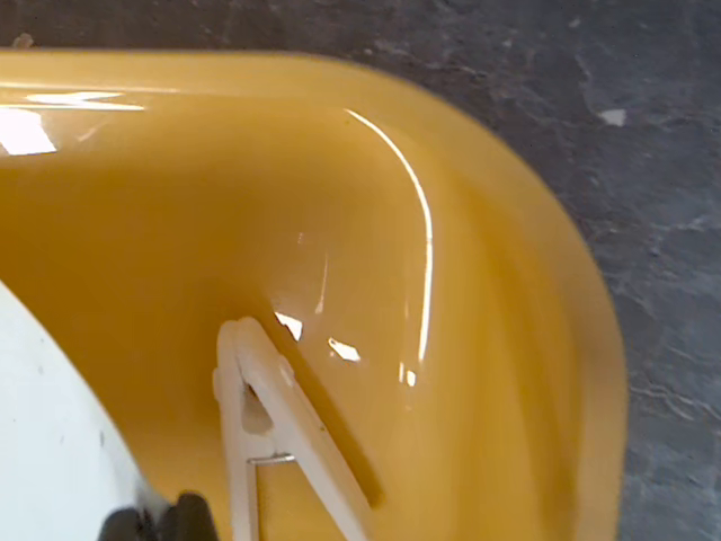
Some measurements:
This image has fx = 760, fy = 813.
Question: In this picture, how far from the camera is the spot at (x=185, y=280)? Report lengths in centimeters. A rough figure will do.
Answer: approx. 18 cm

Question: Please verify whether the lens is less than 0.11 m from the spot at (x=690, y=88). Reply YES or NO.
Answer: NO

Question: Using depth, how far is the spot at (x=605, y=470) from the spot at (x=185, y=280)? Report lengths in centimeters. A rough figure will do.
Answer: approx. 9 cm

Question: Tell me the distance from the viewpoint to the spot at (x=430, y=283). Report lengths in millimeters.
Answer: approx. 180 mm

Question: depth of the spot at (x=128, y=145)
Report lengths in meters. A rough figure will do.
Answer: approx. 0.17 m

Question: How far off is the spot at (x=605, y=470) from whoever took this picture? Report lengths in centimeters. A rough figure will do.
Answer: approx. 13 cm

